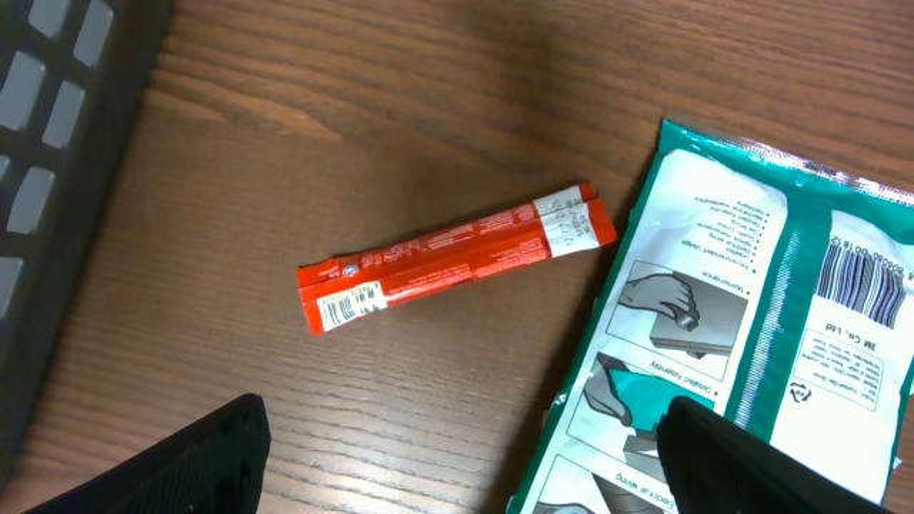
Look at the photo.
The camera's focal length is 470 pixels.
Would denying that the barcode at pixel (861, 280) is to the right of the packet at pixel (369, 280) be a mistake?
Yes.
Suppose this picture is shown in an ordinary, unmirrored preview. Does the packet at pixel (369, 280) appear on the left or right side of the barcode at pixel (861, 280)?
Left.
